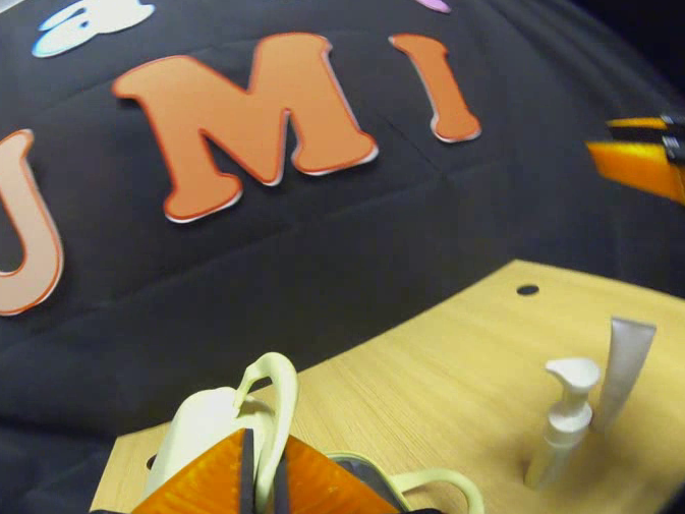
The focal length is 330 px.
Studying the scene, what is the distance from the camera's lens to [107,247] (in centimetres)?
43.2

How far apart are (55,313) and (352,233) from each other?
0.581m

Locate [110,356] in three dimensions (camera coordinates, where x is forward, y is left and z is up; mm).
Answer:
(451, 413, -199)

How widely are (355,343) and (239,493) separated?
0.612 metres

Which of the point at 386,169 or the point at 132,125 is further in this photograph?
the point at 386,169

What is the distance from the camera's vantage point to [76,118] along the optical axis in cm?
37.0

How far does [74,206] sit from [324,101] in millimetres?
482

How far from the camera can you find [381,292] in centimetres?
67.3

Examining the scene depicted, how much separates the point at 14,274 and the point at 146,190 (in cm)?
30.3

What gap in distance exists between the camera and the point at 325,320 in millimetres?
630

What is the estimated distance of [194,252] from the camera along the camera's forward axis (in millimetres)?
502

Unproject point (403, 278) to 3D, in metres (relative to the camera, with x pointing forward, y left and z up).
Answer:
(0.689, -0.132, -0.048)

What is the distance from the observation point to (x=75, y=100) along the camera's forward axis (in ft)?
1.182

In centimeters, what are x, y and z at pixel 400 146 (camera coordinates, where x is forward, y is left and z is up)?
(62.5, -12.7, 25.5)

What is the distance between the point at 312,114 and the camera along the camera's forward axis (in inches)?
21.09

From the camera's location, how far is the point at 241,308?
551 millimetres

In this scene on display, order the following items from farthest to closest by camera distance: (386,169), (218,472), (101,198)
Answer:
(386,169)
(101,198)
(218,472)

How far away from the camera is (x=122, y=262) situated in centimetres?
44.7

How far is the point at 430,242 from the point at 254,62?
53.1cm

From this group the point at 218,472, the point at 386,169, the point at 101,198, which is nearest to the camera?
the point at 218,472

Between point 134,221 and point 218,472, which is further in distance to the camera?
point 134,221

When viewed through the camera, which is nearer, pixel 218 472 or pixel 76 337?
pixel 218 472

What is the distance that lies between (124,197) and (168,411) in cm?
48.2
